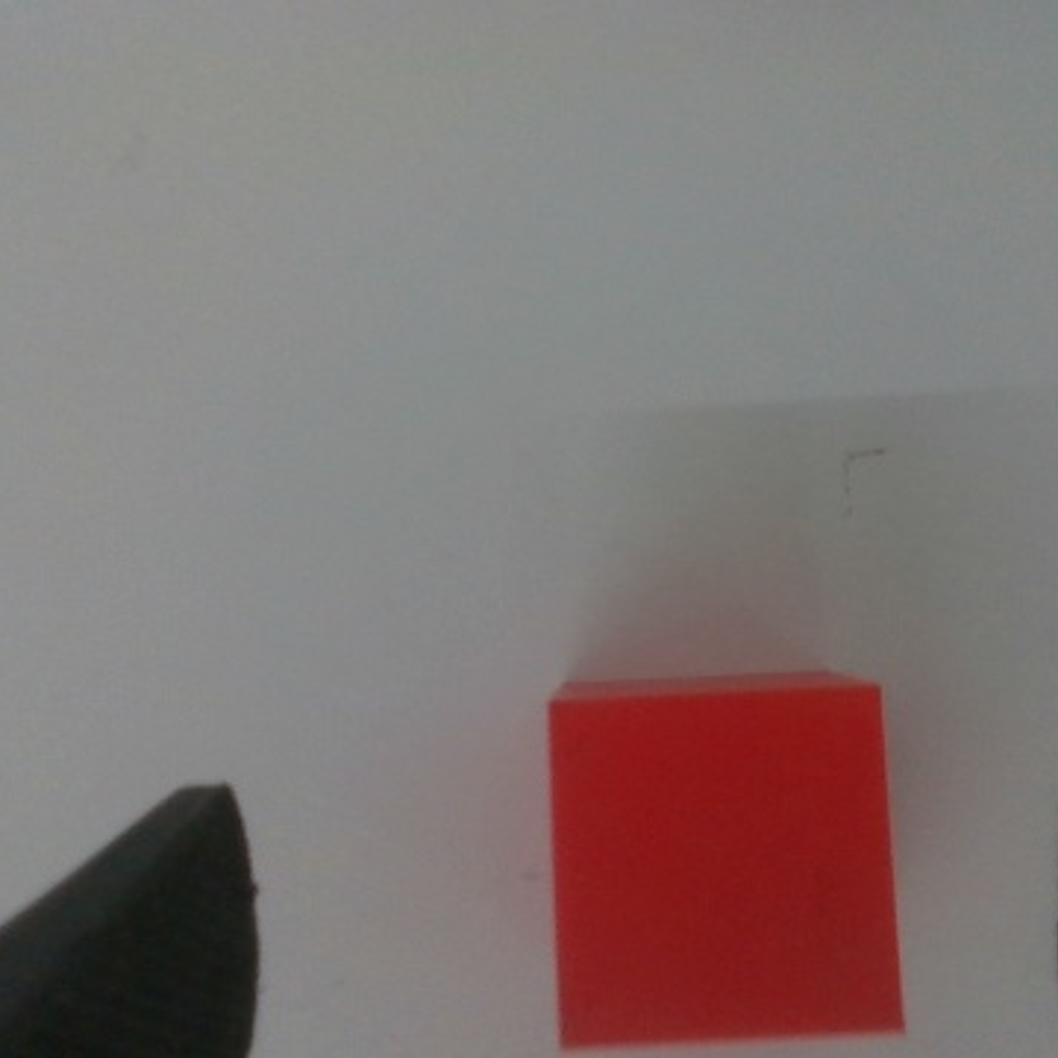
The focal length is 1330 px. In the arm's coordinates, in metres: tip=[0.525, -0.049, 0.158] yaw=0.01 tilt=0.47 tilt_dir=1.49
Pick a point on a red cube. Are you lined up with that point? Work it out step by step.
Red cube: at (721, 862)
Spot straight below the gripper: (636, 798)
Offset right in the picture: about 0.012 m
Offset up in the picture: about -0.009 m
Picture right, in the arm's axes = (cos(yaw), sin(yaw)) = (cos(0.01), sin(0.01)) = (1.000, 0.010)
Picture up, in the arm's axes = (-sin(yaw), cos(yaw)) = (-0.010, 1.000)
Move = offset right * picture right + offset up * picture up = 0.012 * (1.000, 0.010) + (-0.009) * (-0.010, 1.000) = (0.012, -0.009) m
New position = tip + move = (0.525, -0.049) + (0.012, -0.009) = (0.537, -0.058) m
Length of the move = sqrt(0.012^2 + (-0.009)^2) = 0.015 m
Lined up (within 0.02 m)? 0.015 < 0.02, so yes
